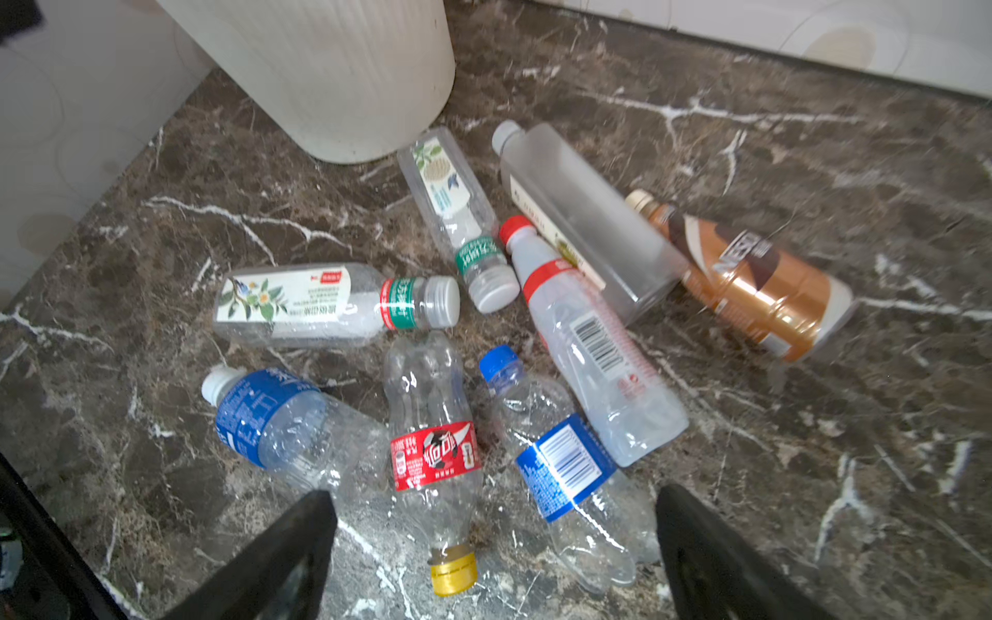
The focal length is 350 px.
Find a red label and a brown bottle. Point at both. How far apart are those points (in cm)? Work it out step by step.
Red label: pixel (435, 455), depth ≈ 22.7 cm
Brown bottle: pixel (776, 298), depth ≈ 22.5 cm
Difference across the image ≈ 24.1 cm
Depth difference = 22.7 - 22.5 = 0.2 cm
Straight-line distance = √(difference across the image² + depth difference²) = √(24.1² + 0.2²) = 24.1 cm
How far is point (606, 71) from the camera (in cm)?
38.2
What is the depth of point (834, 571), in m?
0.222
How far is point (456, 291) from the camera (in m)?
0.292
